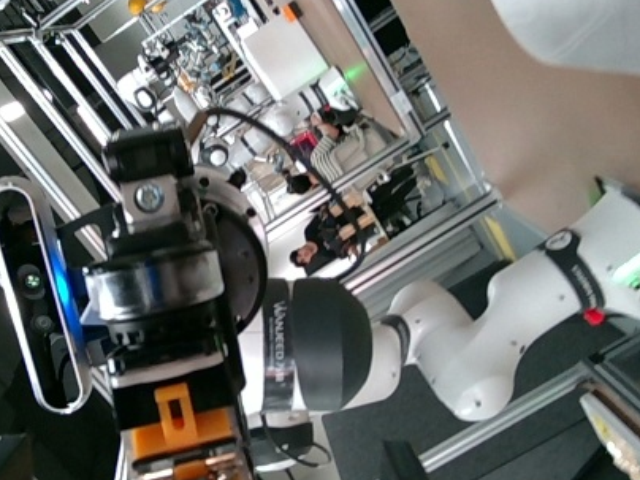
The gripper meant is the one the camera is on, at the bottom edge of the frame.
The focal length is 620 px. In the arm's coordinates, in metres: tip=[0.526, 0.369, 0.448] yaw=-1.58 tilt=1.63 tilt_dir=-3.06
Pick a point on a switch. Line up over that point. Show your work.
Switch: at (184, 461)
Spot straight below the gripper: right of the picture
Gap right in the picture ≈ 0.006 m, after correcting for the viewing angle (in raw pixels, the point is left of the landing spot)
Gap up in the picture ≈ -0.018 m
Picture right, in the arm's axes = (cos(yaw), sin(yaw)) = (cos(-1.58), sin(-1.58)) = (-0.009, -1.000)
Picture up, in the arm's axes = (-sin(yaw), cos(yaw)) = (1.000, -0.009)
Move = gap right × picture right + gap up × picture up = 0.006 × (-0.009, -1.000) + (-0.018) × (1.000, -0.009) = (-0.018, -0.006) m
Target = tip + move = (0.526, 0.369) + (-0.018, -0.006) = (0.508, 0.363) m
Length of the move = √((-0.018)² + (-0.006)²) = 0.019 m
Lined up already (within 0.02 m)? 0.019 < 0.02, so yes
